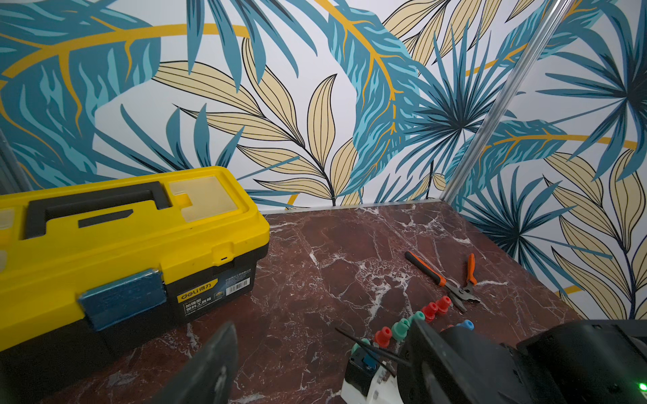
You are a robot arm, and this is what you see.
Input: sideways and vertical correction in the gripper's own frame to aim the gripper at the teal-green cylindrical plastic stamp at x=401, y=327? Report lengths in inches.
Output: 5.6 to the right / 11.4 down
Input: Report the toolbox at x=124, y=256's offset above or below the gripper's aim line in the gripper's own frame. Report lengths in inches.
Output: 2.6 down
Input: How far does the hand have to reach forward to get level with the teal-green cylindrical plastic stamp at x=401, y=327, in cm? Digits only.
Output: 20.9
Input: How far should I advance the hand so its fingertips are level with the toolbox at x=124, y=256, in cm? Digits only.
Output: 12.5
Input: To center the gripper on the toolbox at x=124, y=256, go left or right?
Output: left
